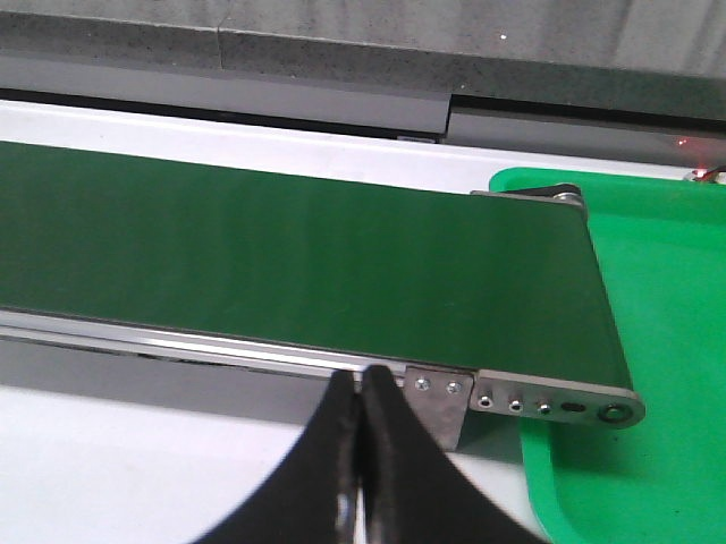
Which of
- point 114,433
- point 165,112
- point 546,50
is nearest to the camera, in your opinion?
point 114,433

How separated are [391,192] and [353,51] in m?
0.19

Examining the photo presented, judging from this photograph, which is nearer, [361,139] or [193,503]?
[193,503]

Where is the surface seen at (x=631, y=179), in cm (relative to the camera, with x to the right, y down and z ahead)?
(22.8, -6.7, 47.2)

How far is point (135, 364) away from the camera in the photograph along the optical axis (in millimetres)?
327

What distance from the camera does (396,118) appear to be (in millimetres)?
553

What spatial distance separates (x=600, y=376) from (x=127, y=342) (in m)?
0.23

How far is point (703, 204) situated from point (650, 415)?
0.733 feet

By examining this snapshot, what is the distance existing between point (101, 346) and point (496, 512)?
0.27 meters

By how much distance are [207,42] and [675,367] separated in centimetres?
46.3

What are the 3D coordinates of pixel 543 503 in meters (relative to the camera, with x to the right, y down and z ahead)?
(0.086, 0.114, 0.262)

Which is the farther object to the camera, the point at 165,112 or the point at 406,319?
the point at 165,112

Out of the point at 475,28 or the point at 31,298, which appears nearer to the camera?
the point at 31,298

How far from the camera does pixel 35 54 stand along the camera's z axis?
555 millimetres

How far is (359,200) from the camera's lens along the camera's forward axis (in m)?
0.37

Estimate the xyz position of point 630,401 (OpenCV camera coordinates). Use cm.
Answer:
(12.6, 6.7, 26.3)

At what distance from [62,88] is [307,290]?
437mm

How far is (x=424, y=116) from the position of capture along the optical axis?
54.7 cm

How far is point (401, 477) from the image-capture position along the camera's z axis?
74 mm

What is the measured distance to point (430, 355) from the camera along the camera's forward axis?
0.908ft

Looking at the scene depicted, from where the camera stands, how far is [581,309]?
0.30 metres

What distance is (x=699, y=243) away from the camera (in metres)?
0.46

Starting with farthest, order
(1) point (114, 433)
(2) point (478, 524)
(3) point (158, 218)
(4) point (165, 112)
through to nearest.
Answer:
(4) point (165, 112), (3) point (158, 218), (1) point (114, 433), (2) point (478, 524)
